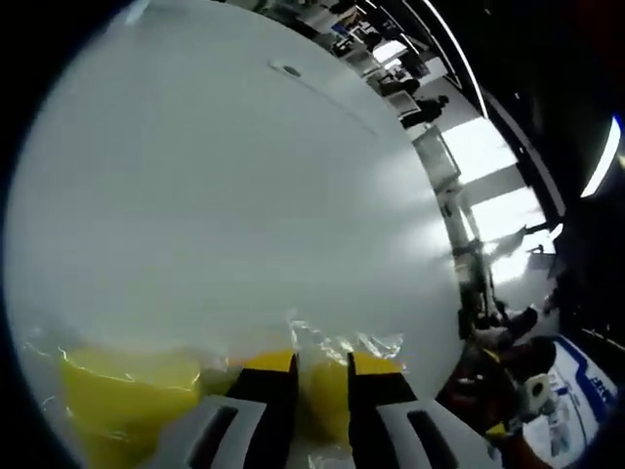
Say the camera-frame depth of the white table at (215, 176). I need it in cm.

12.9 cm.

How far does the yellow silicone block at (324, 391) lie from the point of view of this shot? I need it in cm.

14.1 cm.

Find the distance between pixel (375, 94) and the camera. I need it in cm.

70.9 cm.

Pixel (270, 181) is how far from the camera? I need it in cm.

16.5 cm.

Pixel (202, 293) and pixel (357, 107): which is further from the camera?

Pixel (357, 107).

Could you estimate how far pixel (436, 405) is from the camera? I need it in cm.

5.3 cm.

